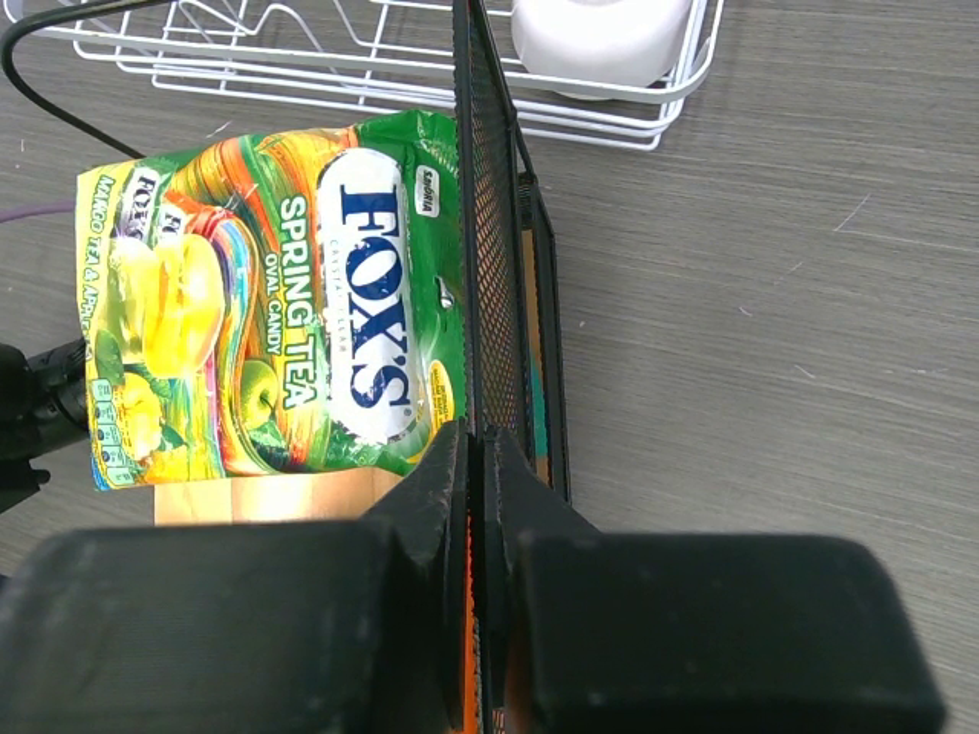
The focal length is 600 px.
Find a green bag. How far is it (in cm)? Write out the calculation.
Position in the image: (277, 306)
Edge pixels: (262, 136), (280, 471)
Apparent size = √((280 - 262)² + (471 - 136)²) = 335 px
True size ≈ 11.6 cm
Depth = focal length · true size / apparent size = 600 · 11.6 / 335 = 20.8 cm
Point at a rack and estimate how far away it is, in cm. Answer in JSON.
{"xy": [384, 69], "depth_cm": 38.5}
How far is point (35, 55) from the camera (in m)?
0.490
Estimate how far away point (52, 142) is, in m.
0.480
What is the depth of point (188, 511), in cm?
23.5
